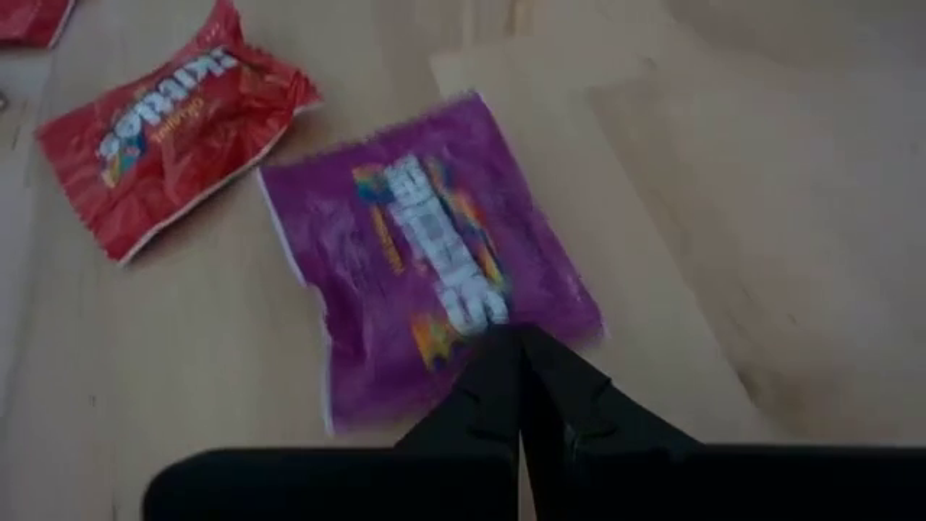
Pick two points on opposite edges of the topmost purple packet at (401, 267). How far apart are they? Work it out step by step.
Physical span ≈ 6.2 cm
Opposite edges: (322, 296), (543, 217)
Apparent span = √((543 − 322)² + (296 − 217)²) = 235 px
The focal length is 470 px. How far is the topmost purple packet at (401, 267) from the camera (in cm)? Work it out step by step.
Distance = focal length × physical span / apparent span = 470 × 6.2 / 235 = 12.4 cm
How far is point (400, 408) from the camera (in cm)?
11.4
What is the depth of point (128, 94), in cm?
15.8
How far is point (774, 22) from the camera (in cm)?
16.8
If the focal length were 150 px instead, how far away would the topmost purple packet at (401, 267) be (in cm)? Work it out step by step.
Distance = focal length × physical span / apparent span = 150 × 6.2 / 235 = 4.0 cm
